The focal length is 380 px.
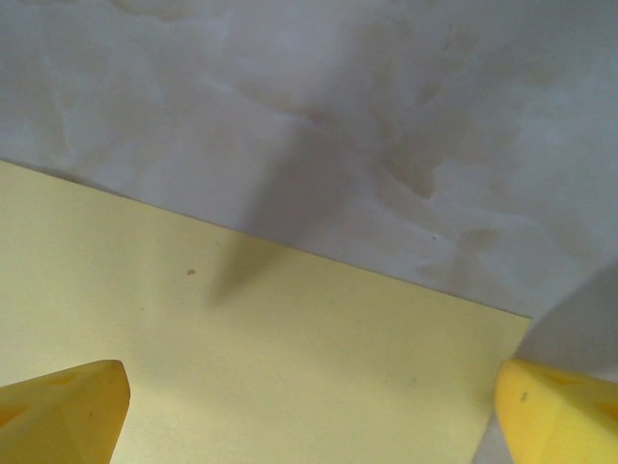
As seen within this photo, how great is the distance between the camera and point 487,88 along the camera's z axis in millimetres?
83

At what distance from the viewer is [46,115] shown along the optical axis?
0.094m

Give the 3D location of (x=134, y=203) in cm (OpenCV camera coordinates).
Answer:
(-4.4, -0.8, 9.6)

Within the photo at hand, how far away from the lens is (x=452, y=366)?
3.73 inches

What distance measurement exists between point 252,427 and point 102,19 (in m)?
0.110

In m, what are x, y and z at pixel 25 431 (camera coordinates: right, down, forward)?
(-0.047, 0.032, 0.062)

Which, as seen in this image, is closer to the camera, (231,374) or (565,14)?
(565,14)

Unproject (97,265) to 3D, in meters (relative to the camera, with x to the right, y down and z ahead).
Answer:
(-0.056, 0.008, 0.100)

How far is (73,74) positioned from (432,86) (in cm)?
8.5

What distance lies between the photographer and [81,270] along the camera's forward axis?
3.95 inches

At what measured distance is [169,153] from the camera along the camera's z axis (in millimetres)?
93

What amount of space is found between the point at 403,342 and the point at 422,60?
6.6cm

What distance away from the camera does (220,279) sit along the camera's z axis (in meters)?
0.097

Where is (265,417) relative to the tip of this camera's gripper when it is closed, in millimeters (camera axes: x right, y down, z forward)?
(-13, 14, 9)

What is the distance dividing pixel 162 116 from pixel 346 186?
0.047 metres

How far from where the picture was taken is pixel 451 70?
0.272 ft

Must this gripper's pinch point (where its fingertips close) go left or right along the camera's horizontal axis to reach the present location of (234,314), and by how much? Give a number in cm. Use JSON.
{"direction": "left", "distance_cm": 2.0}

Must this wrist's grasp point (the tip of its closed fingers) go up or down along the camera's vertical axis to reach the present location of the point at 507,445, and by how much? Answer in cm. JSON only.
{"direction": "down", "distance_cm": 1.9}

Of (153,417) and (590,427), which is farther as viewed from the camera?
(153,417)

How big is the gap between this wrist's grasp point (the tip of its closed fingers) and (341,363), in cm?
0.9

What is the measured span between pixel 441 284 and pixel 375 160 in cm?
3.4

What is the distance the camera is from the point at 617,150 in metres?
0.082

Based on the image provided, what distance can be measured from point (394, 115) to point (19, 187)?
97 mm

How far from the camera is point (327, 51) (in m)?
0.085

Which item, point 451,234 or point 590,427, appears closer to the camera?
point 590,427
